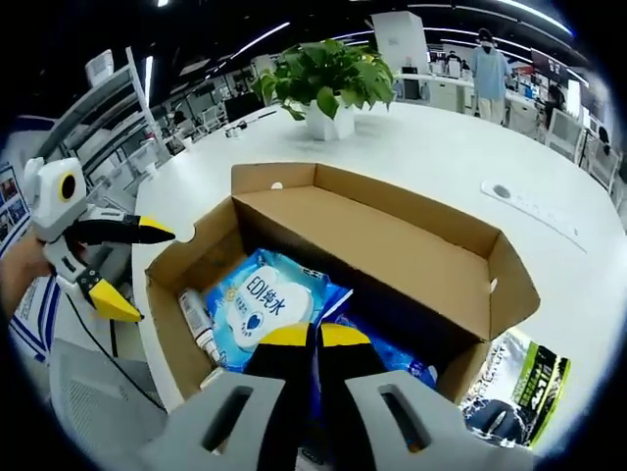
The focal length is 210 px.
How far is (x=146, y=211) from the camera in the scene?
56.6cm

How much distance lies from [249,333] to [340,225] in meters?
0.128

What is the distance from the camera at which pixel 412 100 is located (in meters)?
3.388

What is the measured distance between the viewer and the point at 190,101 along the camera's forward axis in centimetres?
447.2

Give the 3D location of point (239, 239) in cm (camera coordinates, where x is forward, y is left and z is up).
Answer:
(27.4, 10.4, -1.1)

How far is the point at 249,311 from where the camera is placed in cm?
15.9

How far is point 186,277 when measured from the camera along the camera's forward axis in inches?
9.04

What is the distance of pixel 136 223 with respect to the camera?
16.1 cm

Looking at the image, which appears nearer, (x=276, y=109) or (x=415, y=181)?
(x=415, y=181)

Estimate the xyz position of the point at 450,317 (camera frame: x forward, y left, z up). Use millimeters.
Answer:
(92, -77, -49)

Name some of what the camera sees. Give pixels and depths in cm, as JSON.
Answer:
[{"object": "small spray bottle", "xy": [196, 319], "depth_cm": 19.2}, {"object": "open brown cardboard box", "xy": [392, 235], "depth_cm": 19.4}, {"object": "soft blue wipes pack", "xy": [259, 305], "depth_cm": 15.8}, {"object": "potted green plant", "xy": [328, 83], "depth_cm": 39.0}]

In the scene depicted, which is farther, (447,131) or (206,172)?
(206,172)

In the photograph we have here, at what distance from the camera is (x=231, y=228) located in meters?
0.259

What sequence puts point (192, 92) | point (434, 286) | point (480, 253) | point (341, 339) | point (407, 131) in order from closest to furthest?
point (341, 339)
point (434, 286)
point (480, 253)
point (407, 131)
point (192, 92)

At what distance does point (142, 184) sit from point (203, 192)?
0.914 metres

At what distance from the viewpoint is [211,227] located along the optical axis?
0.773 ft

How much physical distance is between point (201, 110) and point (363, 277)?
691.8 cm

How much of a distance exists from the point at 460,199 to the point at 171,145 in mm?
5682
